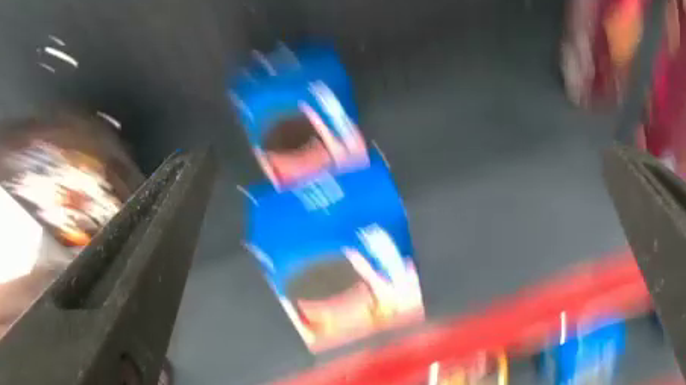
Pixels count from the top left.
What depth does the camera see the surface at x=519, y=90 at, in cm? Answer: 55 centimeters
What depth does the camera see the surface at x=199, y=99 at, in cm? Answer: 56 centimeters
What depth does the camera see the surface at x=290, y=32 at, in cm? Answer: 53 centimeters
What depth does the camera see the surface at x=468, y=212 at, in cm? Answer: 45 centimeters
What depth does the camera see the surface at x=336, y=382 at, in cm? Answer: 39 centimeters
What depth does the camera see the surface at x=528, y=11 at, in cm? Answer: 57 centimeters
